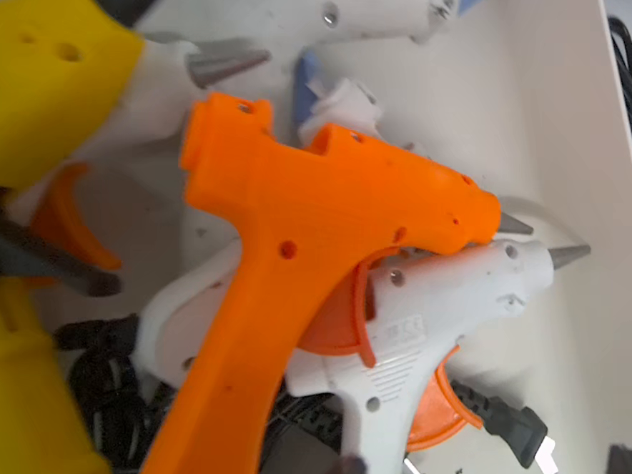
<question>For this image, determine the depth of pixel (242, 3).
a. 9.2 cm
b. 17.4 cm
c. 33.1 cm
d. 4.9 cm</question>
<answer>b. 17.4 cm</answer>
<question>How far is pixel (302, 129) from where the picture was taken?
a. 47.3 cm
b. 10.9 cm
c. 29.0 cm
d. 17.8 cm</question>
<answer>d. 17.8 cm</answer>
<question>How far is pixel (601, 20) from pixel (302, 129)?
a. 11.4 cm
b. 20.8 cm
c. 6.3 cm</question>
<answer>a. 11.4 cm</answer>
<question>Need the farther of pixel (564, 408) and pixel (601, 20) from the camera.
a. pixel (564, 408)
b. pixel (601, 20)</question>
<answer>a. pixel (564, 408)</answer>
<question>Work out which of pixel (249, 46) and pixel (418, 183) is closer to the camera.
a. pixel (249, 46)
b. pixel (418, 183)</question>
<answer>b. pixel (418, 183)</answer>
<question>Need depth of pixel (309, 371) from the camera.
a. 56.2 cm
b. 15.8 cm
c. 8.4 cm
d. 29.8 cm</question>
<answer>b. 15.8 cm</answer>
